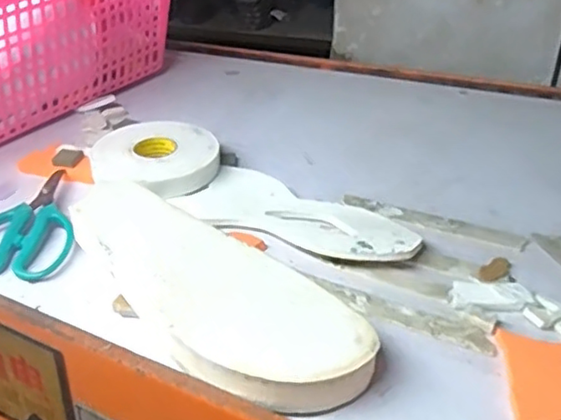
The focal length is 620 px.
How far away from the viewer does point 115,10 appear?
26.59 inches

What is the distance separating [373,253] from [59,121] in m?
0.405

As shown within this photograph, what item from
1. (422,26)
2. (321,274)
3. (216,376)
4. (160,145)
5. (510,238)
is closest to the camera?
(216,376)

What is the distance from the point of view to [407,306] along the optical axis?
0.443 metres

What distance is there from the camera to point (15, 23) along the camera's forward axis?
0.564 metres

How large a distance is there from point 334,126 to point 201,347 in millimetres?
366

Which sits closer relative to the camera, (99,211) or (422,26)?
(99,211)

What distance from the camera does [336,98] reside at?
733 millimetres

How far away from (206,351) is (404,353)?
125mm

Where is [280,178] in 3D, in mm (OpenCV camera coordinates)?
(-3, -30, 584)

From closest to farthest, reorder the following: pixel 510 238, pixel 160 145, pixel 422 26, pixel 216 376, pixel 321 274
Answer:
pixel 216 376 < pixel 321 274 < pixel 510 238 < pixel 160 145 < pixel 422 26

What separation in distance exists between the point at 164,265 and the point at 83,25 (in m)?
0.355

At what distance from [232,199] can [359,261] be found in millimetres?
125

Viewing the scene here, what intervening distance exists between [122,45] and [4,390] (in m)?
0.424

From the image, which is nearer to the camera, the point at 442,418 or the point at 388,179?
the point at 442,418

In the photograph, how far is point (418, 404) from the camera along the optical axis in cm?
38.0

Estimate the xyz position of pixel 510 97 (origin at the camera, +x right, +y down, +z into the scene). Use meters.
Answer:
(0.249, -0.129, 0.745)

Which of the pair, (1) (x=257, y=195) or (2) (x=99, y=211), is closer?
(2) (x=99, y=211)

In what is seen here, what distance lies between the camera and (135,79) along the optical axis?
0.757 m

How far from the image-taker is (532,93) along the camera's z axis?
759 millimetres

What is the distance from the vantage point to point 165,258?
422 mm

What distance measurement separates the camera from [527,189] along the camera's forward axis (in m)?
0.574

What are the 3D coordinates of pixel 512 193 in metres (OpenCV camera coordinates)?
(0.190, -0.017, 0.572)
